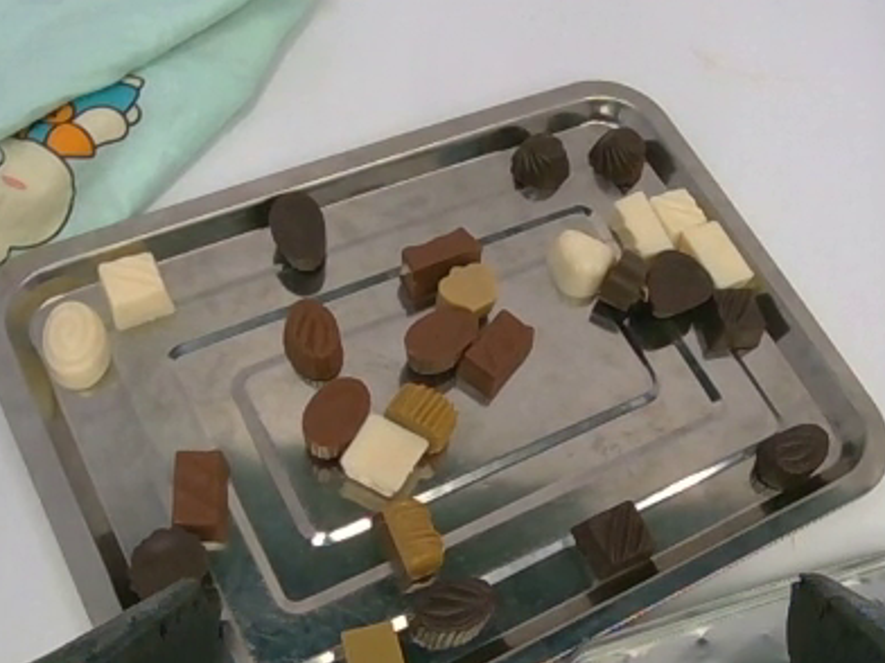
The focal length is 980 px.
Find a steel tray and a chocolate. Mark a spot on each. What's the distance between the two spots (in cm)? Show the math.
Steel tray: pixel (628, 416), depth ~ 44.3 cm
Chocolate: pixel (495, 357), depth ~ 42.6 cm
Difference in the image plane ~ 6.5 cm
Depth difference = 44.3 - 42.6 = 1.7 cm
Distance = sqrt(difference in the image plane**2 + depth difference**2) = sqrt(6.5**2 + 1.7**2) = 6.7 cm
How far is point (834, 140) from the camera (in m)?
0.54
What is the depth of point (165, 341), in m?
0.42
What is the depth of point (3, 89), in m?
0.41
